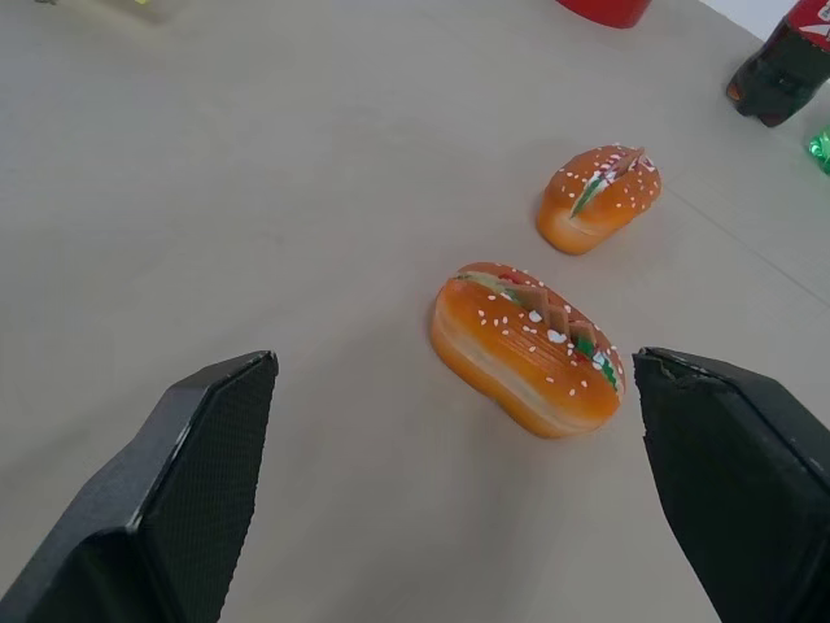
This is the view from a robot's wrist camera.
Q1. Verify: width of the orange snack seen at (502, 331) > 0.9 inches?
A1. yes

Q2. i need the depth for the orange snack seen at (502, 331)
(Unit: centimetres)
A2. roughly 18.9 centimetres

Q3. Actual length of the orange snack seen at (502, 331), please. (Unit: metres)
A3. roughly 0.079 metres

